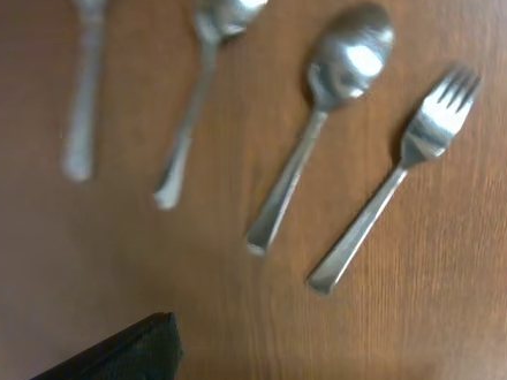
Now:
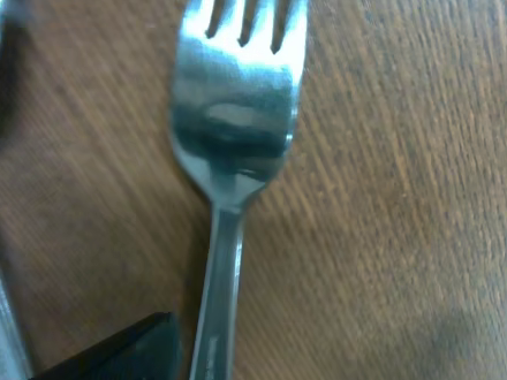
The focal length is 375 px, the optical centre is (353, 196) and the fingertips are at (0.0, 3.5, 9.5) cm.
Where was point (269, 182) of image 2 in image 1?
[425, 162]
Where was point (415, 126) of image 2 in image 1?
[487, 163]
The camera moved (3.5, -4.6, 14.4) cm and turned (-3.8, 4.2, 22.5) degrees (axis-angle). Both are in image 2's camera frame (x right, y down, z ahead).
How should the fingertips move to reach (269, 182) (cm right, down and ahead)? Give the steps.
Same point in image 1: (425, 162)
Lens distortion: small
Corrected for the turn = (425, 162) rotated by (3.8, -4.2, -22.5) degrees = (375, 118)
Shift in x = 375 − 269 = 106 px
Pixels from centre = 375 − 353 = 22 px
Depth = (focal length × move right − pixels from centre × move ahead) ÷ shift = (375 × 3.5 − 22 × 14.4) ÷ 106 = (1312.5 − 316.8) ÷ 106 = 995.7 ÷ 106 = 9.4 cm
Right of the camera = (x − centre x) × depth ÷ focal length = (269 − 353) × 9.4 ÷ 375 = -2.1 cm
Down from the camera = (y − centre y) × depth ÷ focal length = (182 − 196) × 9.4 ÷ 375 = -0.4 cm
From the fingertips = (right, down, depth) − fingertips = (-2.1, -0.4, 9.4) − (0.0, 3.5, 9.5) = (-2.1, -3.9, -0.1) cm
Between the fingers? no
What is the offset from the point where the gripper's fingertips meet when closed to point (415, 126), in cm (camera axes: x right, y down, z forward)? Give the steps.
Same point in image 1: (487, 163)
Lens distortion: small
Corrected for the turn = (487, 163) rotated by (3.8, -4.2, -22.5) degrees = (432, 96)
Shift in y = 96 − 126 = -30 px
Pixels from centre = 96 − 196 = -100 px
Depth = (focal length × move down − pixels from centre × move ahead) ÷ shift = (375 × (-4.6) − (-100) × 14.4) ÷ (-30) = (-1725 − (-1440)) ÷ (-30) = -285 ÷ (-30) = 9.5 cm
Right of the camera = (x − centre x) × depth ÷ focal length = (415 − 353) × 9.5 ÷ 375 = 1.6 cm
Down from the camera = (y − centre y) × depth ÷ focal length = (126 − 196) × 9.5 ÷ 375 = -1.8 cm
From the fingertips = (right, down, depth) − fingertips = (1.6, -1.8, 9.5) − (0.0, 3.5, 9.5) = (1.6, -5.3, 0.0) cm
Between the fingers? no
